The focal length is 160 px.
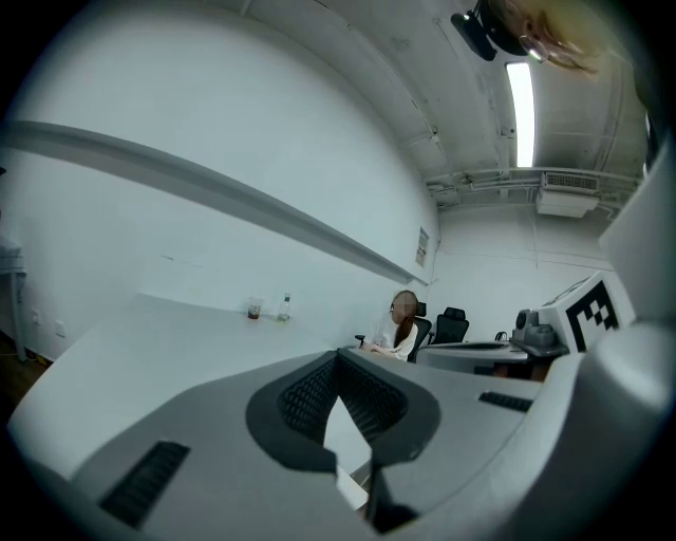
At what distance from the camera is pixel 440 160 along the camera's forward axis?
6.006 ft

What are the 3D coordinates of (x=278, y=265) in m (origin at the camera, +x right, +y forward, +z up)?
(-0.398, 1.054, 0.042)

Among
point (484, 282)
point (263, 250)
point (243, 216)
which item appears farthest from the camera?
point (484, 282)

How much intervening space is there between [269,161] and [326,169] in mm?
431

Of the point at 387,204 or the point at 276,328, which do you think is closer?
the point at 276,328

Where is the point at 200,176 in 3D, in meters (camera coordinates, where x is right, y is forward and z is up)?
(-0.772, 0.660, 0.538)

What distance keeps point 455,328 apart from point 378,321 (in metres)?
1.78

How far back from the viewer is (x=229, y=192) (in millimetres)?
795

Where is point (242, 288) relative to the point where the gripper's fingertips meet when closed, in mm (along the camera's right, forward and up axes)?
(-593, 797, -53)

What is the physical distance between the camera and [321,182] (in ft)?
3.43

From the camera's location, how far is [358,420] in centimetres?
7.2

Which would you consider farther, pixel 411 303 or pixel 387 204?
pixel 387 204

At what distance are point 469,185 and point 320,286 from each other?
111.98 inches

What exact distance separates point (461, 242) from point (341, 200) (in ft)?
8.82

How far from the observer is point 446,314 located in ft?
7.55

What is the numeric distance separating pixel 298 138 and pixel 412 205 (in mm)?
1744

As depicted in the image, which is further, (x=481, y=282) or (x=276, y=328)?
(x=481, y=282)

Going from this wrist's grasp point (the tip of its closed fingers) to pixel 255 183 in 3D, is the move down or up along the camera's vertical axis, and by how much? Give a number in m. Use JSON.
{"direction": "up", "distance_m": 0.544}

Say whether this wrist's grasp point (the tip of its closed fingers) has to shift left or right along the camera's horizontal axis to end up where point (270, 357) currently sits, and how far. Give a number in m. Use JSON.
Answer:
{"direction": "left", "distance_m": 0.252}

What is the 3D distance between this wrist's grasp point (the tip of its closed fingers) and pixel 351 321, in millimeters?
1553

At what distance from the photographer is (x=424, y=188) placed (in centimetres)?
232.5

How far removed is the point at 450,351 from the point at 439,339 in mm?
2819

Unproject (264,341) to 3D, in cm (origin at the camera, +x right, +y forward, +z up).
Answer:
(-31.7, 63.6, -30.8)

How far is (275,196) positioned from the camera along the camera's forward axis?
0.85 metres

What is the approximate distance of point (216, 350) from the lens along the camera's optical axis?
441mm

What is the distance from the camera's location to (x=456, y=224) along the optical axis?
8.742 ft

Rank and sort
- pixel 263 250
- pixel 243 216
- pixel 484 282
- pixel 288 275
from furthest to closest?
pixel 484 282
pixel 288 275
pixel 263 250
pixel 243 216
